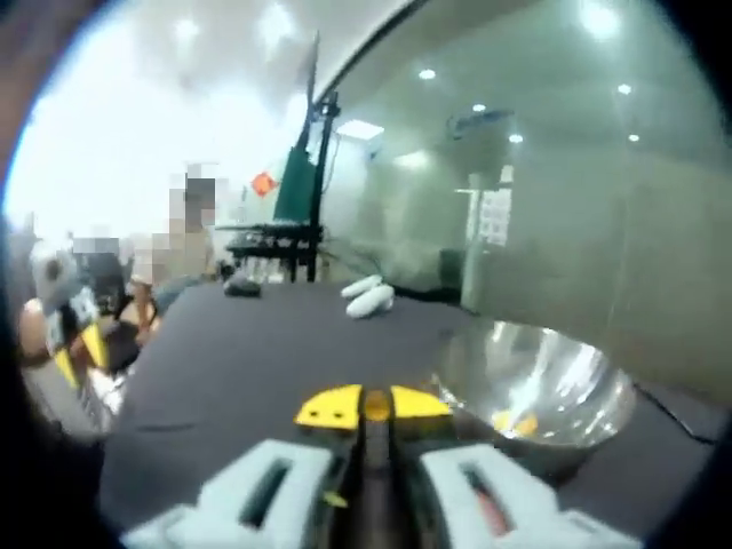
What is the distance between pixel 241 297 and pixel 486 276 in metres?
0.620

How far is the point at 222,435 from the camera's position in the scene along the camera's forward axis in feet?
0.487

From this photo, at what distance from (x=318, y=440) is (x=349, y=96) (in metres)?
1.830

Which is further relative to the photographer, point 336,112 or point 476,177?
point 336,112

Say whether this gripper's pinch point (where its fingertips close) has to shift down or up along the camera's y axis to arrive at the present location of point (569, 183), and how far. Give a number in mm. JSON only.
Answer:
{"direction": "up", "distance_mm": 252}

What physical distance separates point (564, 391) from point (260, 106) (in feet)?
12.095

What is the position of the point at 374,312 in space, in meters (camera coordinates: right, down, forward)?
(-0.005, 0.078, 0.528)

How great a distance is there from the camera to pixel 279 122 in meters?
2.538

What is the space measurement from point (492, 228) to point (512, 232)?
2.54 inches

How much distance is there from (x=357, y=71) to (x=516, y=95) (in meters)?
1.420

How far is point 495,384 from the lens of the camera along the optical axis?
20.7 cm

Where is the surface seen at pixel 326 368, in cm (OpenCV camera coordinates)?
(-6.6, 12.0, 29.5)

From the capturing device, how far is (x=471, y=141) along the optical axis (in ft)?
1.876

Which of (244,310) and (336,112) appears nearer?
(244,310)

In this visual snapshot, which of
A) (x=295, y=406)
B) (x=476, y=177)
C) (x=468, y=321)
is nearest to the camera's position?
(x=295, y=406)

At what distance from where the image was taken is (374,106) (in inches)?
40.88

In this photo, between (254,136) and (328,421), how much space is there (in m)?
3.548

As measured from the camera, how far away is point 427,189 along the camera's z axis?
2.514ft

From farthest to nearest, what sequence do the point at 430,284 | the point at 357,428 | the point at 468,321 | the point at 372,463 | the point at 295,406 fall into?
the point at 430,284 → the point at 468,321 → the point at 295,406 → the point at 372,463 → the point at 357,428

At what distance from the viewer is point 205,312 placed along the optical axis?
394 millimetres

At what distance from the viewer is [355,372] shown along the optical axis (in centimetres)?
29.5

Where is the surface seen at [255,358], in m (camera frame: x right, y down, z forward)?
(-0.166, 0.111, 0.286)

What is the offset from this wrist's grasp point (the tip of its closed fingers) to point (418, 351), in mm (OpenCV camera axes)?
(55, 63, 241)

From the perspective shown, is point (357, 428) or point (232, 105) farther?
point (232, 105)

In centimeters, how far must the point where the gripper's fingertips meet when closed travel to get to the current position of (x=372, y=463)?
10.3

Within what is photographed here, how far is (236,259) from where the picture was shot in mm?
1620

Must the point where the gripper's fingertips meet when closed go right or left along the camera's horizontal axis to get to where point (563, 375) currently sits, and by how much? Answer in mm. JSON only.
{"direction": "right", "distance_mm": 184}
